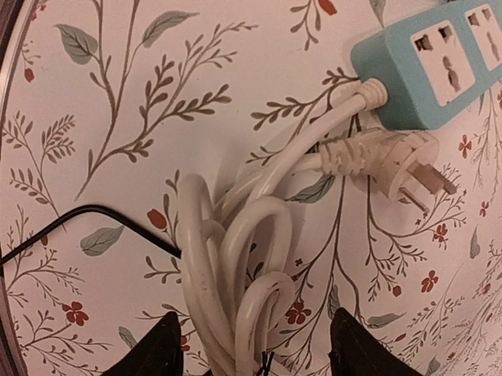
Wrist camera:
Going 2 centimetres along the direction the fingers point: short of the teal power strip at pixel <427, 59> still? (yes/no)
yes
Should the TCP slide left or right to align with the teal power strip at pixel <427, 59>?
right
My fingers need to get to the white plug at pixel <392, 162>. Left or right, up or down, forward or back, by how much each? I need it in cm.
right 5.6, up 5.5, forward 3.0
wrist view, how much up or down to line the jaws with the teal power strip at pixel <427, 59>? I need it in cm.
up 9.9
